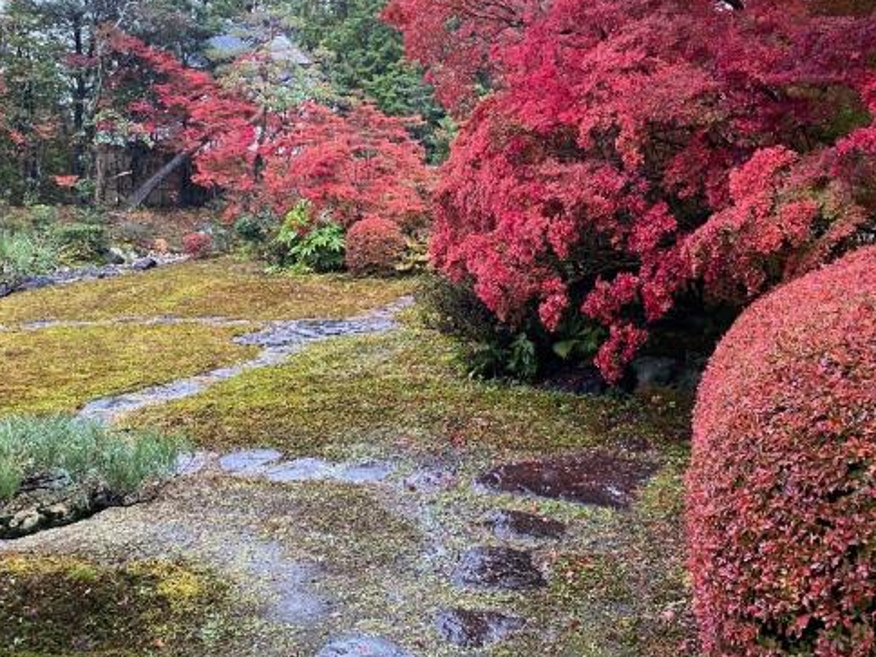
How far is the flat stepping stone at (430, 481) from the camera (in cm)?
389.1
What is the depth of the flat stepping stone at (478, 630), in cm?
252.5
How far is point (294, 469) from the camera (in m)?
4.070
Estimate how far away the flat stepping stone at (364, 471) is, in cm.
402.3
